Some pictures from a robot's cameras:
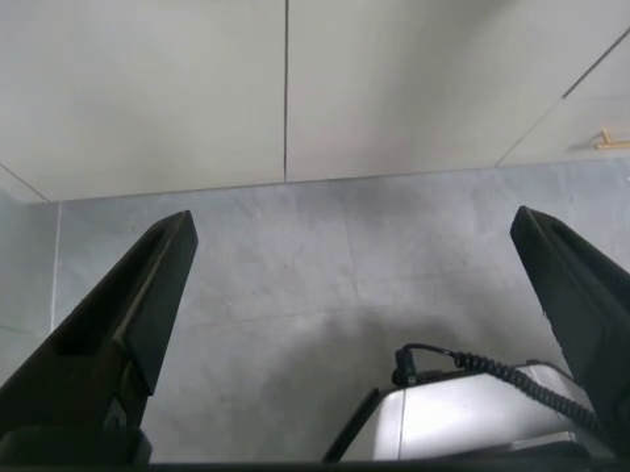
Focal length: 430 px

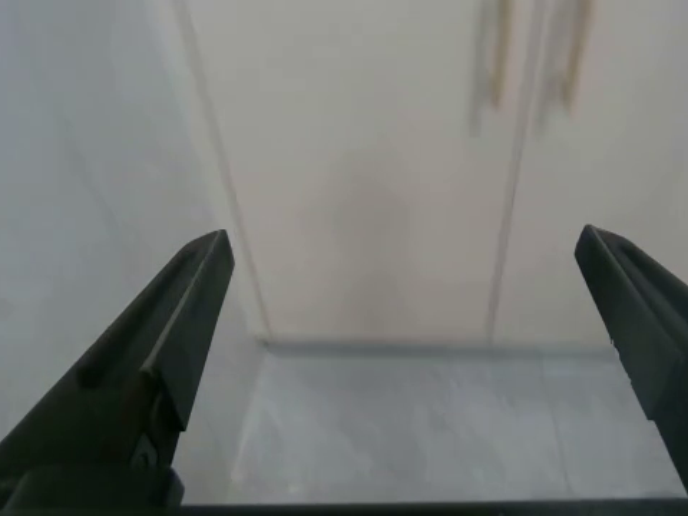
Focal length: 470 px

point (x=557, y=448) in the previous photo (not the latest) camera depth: 535 mm
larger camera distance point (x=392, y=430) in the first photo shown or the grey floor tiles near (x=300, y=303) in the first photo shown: the grey floor tiles near (x=300, y=303) in the first photo shown
